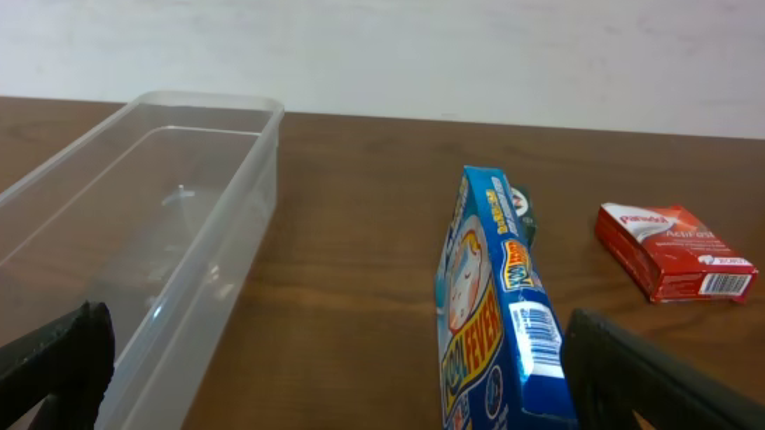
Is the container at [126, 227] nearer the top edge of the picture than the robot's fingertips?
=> yes
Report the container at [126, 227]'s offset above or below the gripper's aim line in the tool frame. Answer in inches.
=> down by 5
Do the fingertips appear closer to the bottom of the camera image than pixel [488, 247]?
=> yes
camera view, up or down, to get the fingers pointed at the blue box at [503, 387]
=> down
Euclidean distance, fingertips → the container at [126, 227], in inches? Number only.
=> 13
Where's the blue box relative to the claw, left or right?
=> right
